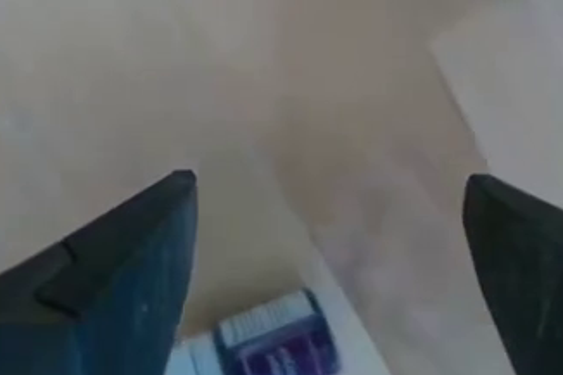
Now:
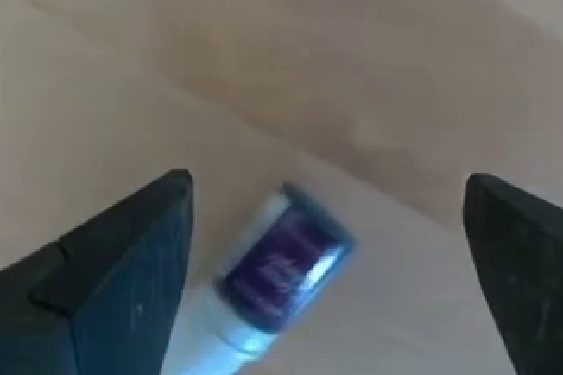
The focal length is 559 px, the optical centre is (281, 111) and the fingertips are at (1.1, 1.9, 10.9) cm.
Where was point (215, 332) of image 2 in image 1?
out of view
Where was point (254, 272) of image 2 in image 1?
[259, 352]
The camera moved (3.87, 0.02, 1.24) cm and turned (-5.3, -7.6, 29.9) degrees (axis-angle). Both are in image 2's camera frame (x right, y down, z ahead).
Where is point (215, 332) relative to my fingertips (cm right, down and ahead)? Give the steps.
Match in image 1: out of view, so can't triangulate
Depth by eye ≈ 10.5 cm
Right of the camera = (x - centre x) * depth / focal length = (215 - 281) * 10.5 / 559 = -1.2 cm
Down from the camera = (y - centre y) * depth / focal length = (332 - 111) * 10.5 / 559 = 4.2 cm
From the fingertips = (right, down, depth) - fingertips = (-1.2, 4.2, 10.5) - (1.1, 1.9, 10.9) = (-2.3, 2.3, -0.4) cm
If I closed now, would that point be between the fingertips? no
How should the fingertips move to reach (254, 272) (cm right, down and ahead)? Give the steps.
Match in image 1: (259, 352)
Lens distortion: small
Without the rotation = (259, 352) rotated by (5.3, 7.6, -29.9) degrees = (438, 259)
Shift in x = 438 - 254 = 184 px
Pixels from centre = 438 - 281 = 157 px
Depth = (focal length * move right - pixels from centre * move ahead) / shift = (559 * 3.87 - 157 * 1.24) / 184 = (2163.33 - 194.68) / 184 = 1968.65 / 184 = 10.7 cm
Right of the camera = (x - centre x) * depth / focal length = (254 - 281) * 10.7 / 559 = -0.5 cm
Down from the camera = (y - centre y) * depth / focal length = (272 - 111) * 10.7 / 559 = 3.1 cm
From the fingertips = (right, down, depth) - fingertips = (-0.5, 3.1, 10.7) - (1.1, 1.9, 10.9) = (-1.6, 1.2, -0.2) cm
If I closed now, would that point be between the fingertips? maybe
